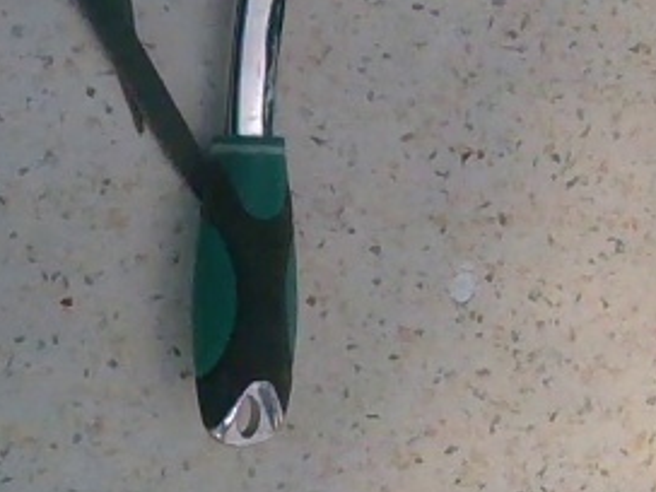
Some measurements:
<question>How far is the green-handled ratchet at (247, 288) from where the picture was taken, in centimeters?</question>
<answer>approximately 19.6 centimeters</answer>
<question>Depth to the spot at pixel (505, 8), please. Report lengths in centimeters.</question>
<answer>approximately 23.3 centimeters</answer>
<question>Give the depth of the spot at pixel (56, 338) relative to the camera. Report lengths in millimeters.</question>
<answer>approximately 199 millimeters</answer>
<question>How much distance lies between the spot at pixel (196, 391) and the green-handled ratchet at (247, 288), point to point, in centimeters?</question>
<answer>approximately 3.3 centimeters</answer>
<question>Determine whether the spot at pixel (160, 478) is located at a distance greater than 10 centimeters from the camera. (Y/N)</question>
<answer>Y</answer>
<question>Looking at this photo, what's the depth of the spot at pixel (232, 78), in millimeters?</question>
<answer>approximately 201 millimeters</answer>
